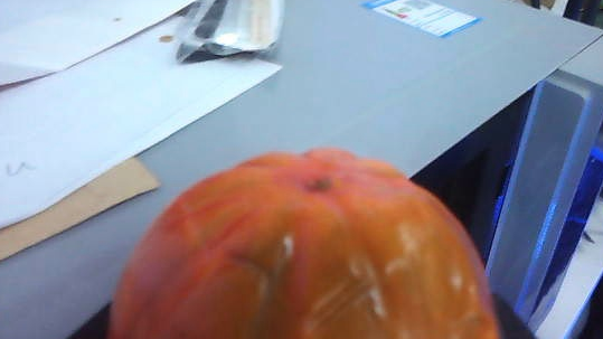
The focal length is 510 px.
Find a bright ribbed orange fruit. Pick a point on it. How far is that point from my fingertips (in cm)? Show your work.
Where the fingertips would meet: pixel (309, 301), depth ≈ 9.5 cm
Bright ribbed orange fruit: pixel (312, 259), depth ≈ 7.0 cm
Forward = object depth - fingertip depth = 7.0 - 9.5 = -2.5 cm
Right of the fingertips ≈ 0.3 cm
Down from the fingertips ≈ -1.6 cm
Distance = sqrt(forward^2 + right^2 + down^2) = sqrt((-2.5)^2 + 0.3^2 + (-1.6)^2) = 3.0 cm
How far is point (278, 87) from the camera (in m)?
0.23
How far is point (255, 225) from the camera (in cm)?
7.4
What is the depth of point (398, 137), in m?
0.20
